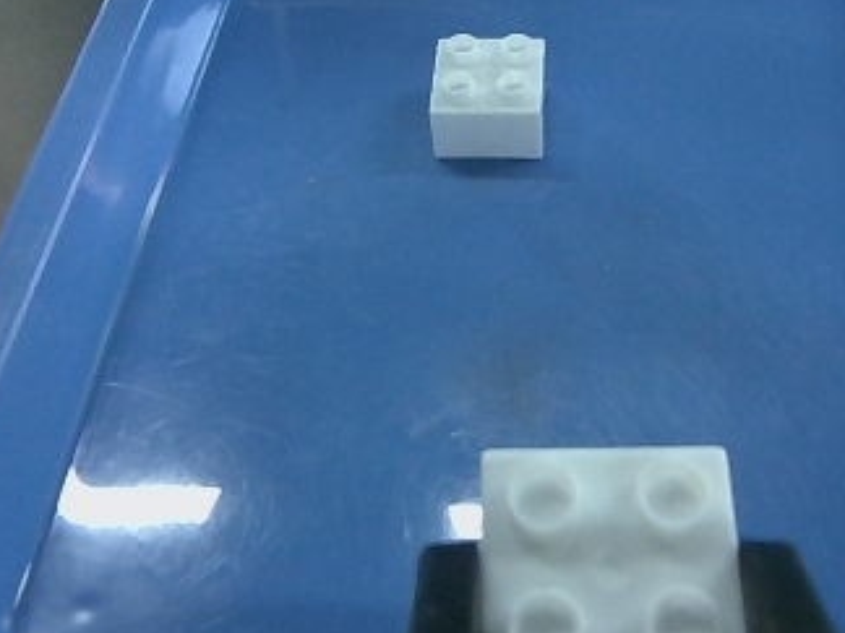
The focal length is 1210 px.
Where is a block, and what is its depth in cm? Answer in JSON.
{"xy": [608, 548], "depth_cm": 15.1}
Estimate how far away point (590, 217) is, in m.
0.333
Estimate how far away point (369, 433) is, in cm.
29.1
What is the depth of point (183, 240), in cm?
33.2
